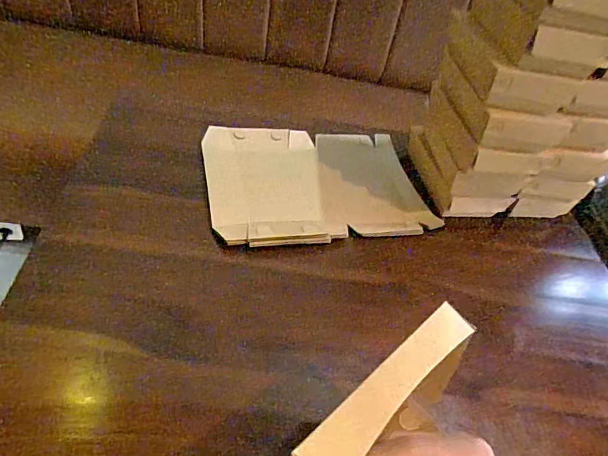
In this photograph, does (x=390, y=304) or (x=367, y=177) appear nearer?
(x=390, y=304)

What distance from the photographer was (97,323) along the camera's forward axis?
0.49 meters

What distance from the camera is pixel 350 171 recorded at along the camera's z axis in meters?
0.73

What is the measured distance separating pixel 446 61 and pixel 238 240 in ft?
1.29

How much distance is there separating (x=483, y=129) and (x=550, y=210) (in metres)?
0.28

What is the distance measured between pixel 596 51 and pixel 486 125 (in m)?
0.13

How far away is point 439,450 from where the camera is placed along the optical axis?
0.25 meters

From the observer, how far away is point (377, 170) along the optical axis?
0.74 m

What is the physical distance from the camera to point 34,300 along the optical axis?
19.03 inches

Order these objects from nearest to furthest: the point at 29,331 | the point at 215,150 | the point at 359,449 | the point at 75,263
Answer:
the point at 359,449
the point at 29,331
the point at 75,263
the point at 215,150

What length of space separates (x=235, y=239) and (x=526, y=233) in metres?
0.43

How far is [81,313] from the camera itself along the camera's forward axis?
0.49 meters

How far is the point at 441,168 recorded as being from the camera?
679 mm

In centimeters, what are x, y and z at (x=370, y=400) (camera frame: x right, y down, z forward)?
(3.9, 10.2, 26.8)

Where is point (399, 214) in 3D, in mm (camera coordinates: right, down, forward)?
(141, -20, 669)

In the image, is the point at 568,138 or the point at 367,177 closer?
the point at 568,138

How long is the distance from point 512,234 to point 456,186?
120 millimetres

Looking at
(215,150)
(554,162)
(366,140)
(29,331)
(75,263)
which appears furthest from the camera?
(366,140)

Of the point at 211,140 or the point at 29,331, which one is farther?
the point at 211,140

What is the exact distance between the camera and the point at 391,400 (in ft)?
0.88

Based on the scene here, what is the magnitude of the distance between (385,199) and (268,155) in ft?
0.64

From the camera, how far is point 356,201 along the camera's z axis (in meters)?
0.68

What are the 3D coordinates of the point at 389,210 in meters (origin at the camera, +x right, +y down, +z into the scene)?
(0.127, -0.026, 0.675)
